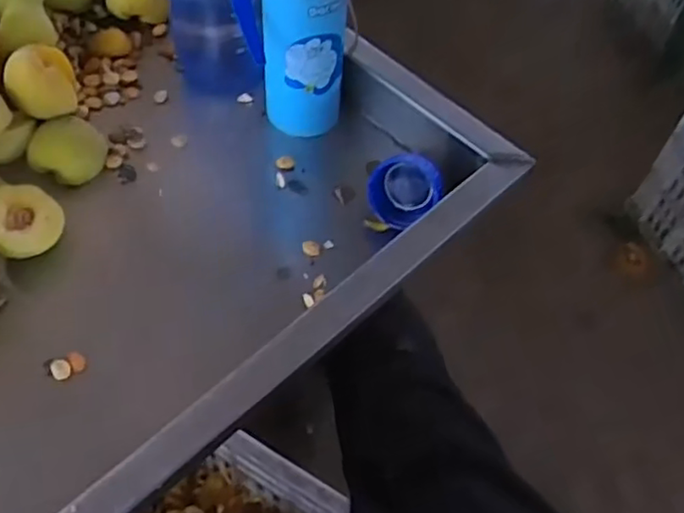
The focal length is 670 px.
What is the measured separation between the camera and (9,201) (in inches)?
20.13

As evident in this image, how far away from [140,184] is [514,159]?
1.022ft

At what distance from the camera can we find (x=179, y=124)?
609 millimetres

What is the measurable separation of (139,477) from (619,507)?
28.33 inches

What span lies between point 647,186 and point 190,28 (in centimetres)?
84.6

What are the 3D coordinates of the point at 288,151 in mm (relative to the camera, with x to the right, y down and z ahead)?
(-48, -93, 594)

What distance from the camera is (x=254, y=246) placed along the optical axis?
54.6 centimetres

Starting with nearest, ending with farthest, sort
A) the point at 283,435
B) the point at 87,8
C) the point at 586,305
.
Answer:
the point at 87,8, the point at 283,435, the point at 586,305

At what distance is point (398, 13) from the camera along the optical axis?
1.738 metres

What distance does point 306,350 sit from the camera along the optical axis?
0.428 metres

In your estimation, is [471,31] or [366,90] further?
[471,31]

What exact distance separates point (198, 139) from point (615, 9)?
3.821ft

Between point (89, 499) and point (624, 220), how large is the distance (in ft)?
3.264

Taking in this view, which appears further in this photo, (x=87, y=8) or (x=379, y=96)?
(x=87, y=8)

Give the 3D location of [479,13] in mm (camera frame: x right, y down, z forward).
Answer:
(314, -553, 1531)

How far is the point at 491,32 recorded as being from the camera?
150.5cm

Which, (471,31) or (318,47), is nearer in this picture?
(318,47)

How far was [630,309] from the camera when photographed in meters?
1.147

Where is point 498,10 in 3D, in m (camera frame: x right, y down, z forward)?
(0.346, -0.544, 1.486)

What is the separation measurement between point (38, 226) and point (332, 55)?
0.865ft

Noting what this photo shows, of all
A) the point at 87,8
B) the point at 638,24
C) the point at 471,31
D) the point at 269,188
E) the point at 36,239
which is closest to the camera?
the point at 36,239

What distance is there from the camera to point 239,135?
606 millimetres

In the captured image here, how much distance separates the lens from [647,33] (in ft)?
4.406
